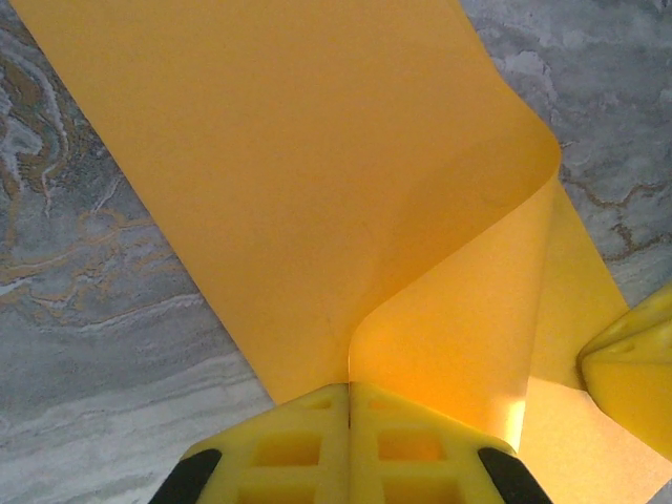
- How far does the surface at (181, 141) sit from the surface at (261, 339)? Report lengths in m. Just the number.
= 0.049
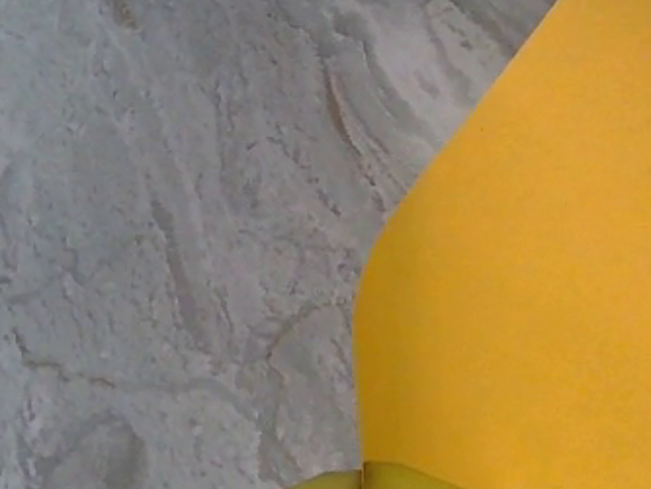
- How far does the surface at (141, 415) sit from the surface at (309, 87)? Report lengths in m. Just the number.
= 0.091
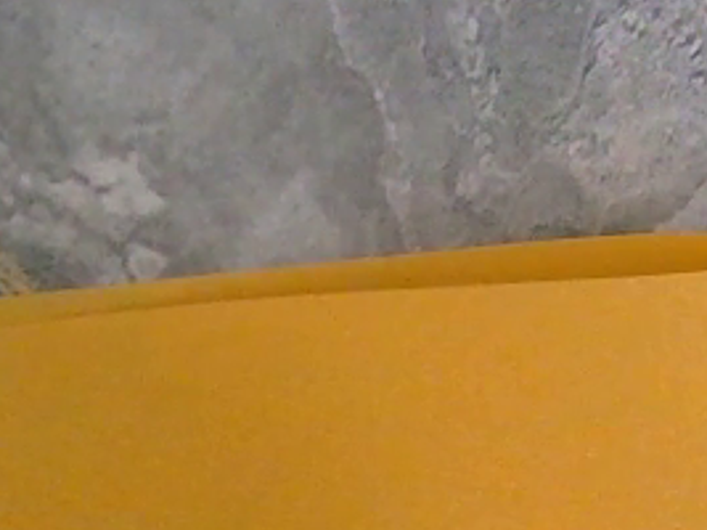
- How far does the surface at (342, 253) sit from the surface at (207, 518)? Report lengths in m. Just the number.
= 0.022
